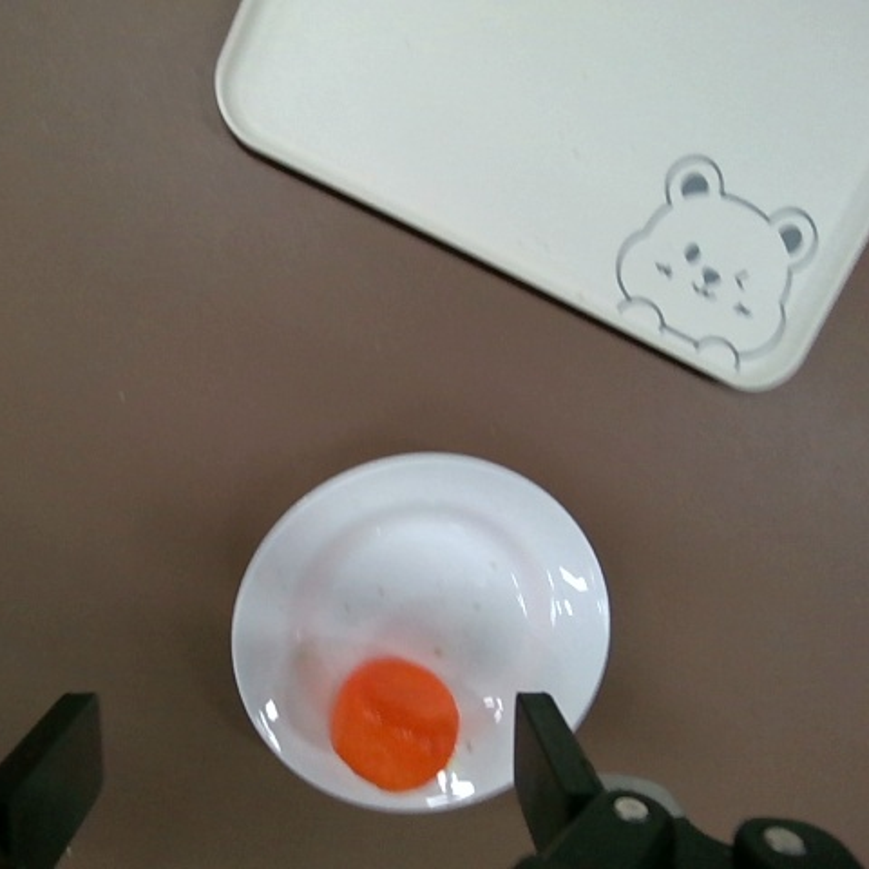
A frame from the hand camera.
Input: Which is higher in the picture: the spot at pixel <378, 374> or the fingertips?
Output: The spot at pixel <378, 374>.
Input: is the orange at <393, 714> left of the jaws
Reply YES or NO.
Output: NO.
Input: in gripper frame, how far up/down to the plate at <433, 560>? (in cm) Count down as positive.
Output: 3.2
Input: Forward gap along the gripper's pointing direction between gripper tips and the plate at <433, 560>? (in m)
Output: 0.259
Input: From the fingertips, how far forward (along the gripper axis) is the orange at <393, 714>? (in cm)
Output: 23.6
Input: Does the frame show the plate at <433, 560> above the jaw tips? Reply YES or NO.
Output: YES.
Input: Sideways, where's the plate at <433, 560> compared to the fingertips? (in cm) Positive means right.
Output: 5.8
